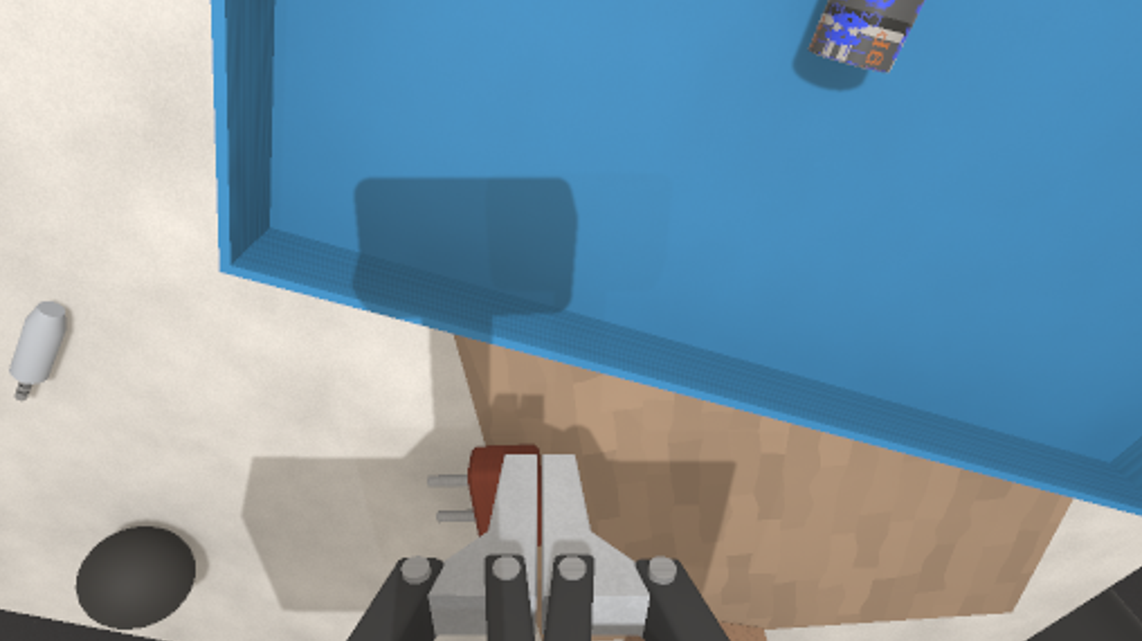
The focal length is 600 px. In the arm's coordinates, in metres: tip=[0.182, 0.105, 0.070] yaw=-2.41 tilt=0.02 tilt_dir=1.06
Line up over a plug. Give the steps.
Plug: at (37, 347)
Where the gripper would land: (545, 313)
Gap right in the picture ≈ -0.158 m
Gap up in the picture ≈ -0.010 m
Picture right, in the arm's axes = (cos(yaw), sin(yaw)) = (cos(-2.41), sin(-2.41)) = (-0.744, -0.668)
Picture up, in the arm's axes = (-sin(yaw), cos(yaw)) = (0.668, -0.744)
Move = gap right · picture right + gap up · picture up = -0.158 · (-0.744, -0.668) + (-0.010) · (0.668, -0.744) = (0.111, 0.113) m
Target = tip + move = (0.182, 0.105) + (0.111, 0.113) = (0.293, 0.218) m
Distance to move = √(0.111² + 0.113²) = 0.158 m
Already lined up (within 0.02 m)? 0.158 ≥ 0.02, so no
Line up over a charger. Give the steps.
Charger: at (484, 484)
Where the gripper would land: (545, 313)
Gap right in the picture ≈ -0.020 m
Gap up in the picture ≈ -0.056 m
Picture right, in the arm's axes = (cos(yaw), sin(yaw)) = (cos(-2.41), sin(-2.41)) = (-0.744, -0.668)
Picture up, in the arm's axes = (-sin(yaw), cos(yaw)) = (0.668, -0.744)
Move = gap right · picture right + gap up · picture up = -0.020 · (-0.744, -0.668) + (-0.056) · (0.668, -0.744) = (-0.023, 0.055) m
Target = tip + move = (0.182, 0.105) + (-0.023, 0.055) = (0.159, 0.160) m
Distance to move = √((-0.023)² + 0.055²) = 0.060 m
Already lined up (within 0.02 m)? 0.060 ≥ 0.02, so no
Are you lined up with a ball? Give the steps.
Ball: at (136, 576)
Where the gripper would land: (545, 313)
Gap right in the picture ≈ -0.152 m
Gap up in the picture ≈ -0.099 m
Picture right, in the arm's axes = (cos(yaw), sin(yaw)) = (cos(-2.41), sin(-2.41)) = (-0.744, -0.668)
Picture up, in the arm's axes = (-sin(yaw), cos(yaw)) = (0.668, -0.744)
Move = gap right · picture right + gap up · picture up = -0.152 · (-0.744, -0.668) + (-0.099) · (0.668, -0.744) = (0.047, 0.175) m
Target = tip + move = (0.182, 0.105) + (0.047, 0.175) = (0.229, 0.280) m
Distance to move = √(0.047² + 0.175²) = 0.181 m
Lined up (within 0.02 m)? 0.181 ≥ 0.02, so no
